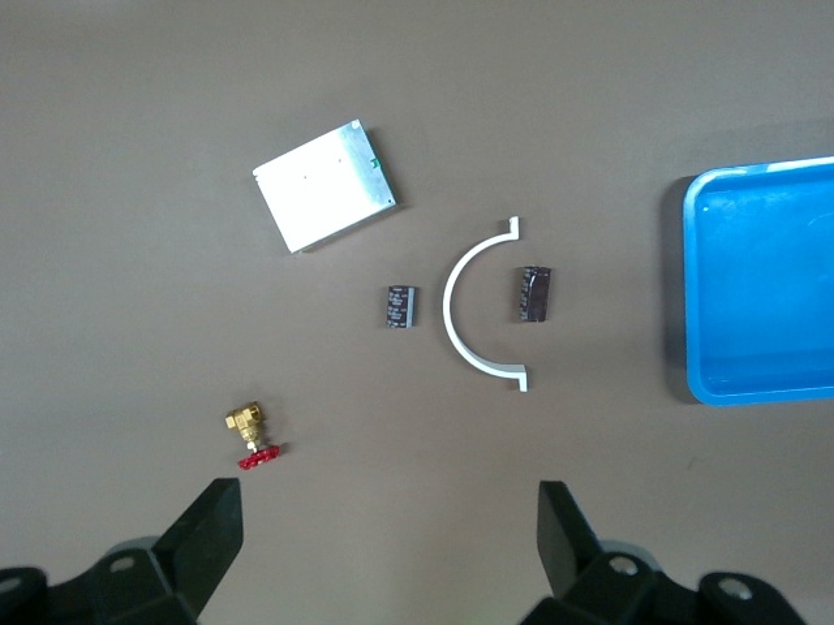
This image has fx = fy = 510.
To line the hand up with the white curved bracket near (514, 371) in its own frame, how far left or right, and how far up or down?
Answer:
It's 11.7 cm to the right and 3.7 cm down in the gripper's frame.
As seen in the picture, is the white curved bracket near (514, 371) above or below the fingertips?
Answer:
The white curved bracket near (514, 371) appears above the fingertips in the picture.
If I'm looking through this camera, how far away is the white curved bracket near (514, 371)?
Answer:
About 58.6 cm from the camera.
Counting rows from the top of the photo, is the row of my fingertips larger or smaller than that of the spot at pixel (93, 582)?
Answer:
The row number is smaller for the fingertips.
